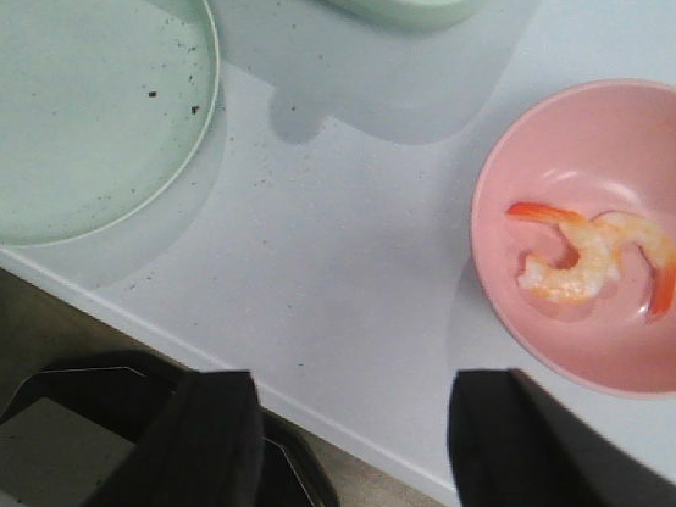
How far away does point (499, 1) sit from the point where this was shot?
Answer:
335 mm
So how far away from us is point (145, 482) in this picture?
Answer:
81 mm
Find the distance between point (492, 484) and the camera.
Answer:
82 mm
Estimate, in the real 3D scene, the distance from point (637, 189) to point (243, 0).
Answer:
231 mm
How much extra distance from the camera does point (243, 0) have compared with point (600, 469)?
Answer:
259 mm
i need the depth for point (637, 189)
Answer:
301 mm
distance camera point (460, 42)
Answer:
331 mm
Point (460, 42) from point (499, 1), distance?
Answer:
33 mm
